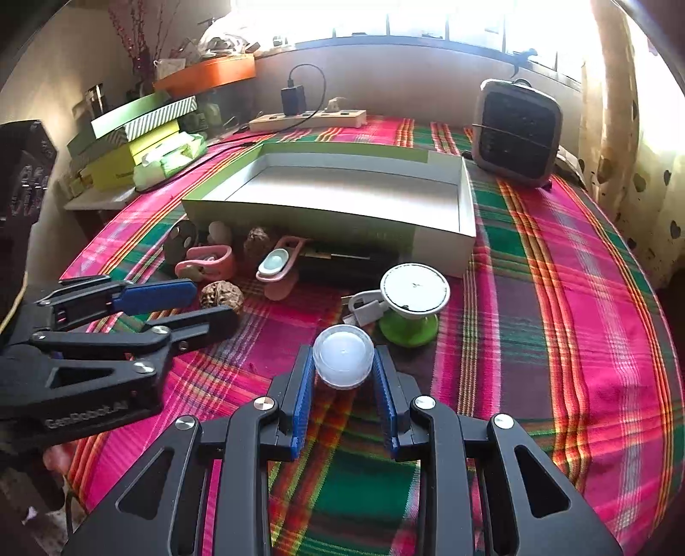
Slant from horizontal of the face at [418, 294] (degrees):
1 degree
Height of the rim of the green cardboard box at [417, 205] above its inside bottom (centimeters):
3.5 centimetres
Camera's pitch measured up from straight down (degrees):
44 degrees
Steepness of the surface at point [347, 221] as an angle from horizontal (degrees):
88 degrees
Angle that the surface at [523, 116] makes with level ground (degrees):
83 degrees
